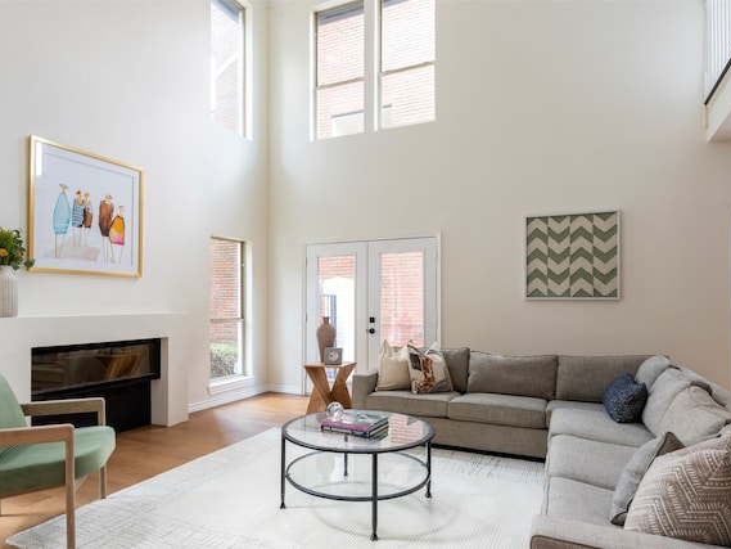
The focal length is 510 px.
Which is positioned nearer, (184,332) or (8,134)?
(8,134)

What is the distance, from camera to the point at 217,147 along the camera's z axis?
19.3 feet

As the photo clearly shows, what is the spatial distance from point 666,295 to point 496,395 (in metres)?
1.92

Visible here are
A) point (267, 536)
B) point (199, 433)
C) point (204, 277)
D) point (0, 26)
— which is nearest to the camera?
point (267, 536)

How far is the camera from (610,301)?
4.98m

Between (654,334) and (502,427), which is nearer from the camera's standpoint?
(502,427)

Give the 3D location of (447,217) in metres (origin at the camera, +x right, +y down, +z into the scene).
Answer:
(0.91, -0.63, 5.69)

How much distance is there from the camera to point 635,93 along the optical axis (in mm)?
4955

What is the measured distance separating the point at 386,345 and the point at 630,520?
10.2 feet

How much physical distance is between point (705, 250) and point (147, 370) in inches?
208

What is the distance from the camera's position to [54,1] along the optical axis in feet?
13.4

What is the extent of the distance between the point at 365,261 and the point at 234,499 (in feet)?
11.3

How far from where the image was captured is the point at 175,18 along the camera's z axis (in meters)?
5.29

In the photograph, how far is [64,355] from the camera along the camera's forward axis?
4.03 m

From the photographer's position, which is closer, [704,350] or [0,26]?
[0,26]

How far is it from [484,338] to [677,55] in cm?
322

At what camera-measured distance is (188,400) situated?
5.29 m

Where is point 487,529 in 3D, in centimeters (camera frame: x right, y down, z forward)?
(66, 138, 278)

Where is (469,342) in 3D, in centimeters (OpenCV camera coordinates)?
(112, 73, 552)

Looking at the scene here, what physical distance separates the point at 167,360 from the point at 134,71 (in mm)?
2815

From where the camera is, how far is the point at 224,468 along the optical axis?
3.69 m

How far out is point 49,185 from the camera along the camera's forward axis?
402 centimetres

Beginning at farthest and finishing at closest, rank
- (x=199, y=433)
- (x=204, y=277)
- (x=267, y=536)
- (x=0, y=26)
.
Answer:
(x=204, y=277) → (x=199, y=433) → (x=0, y=26) → (x=267, y=536)
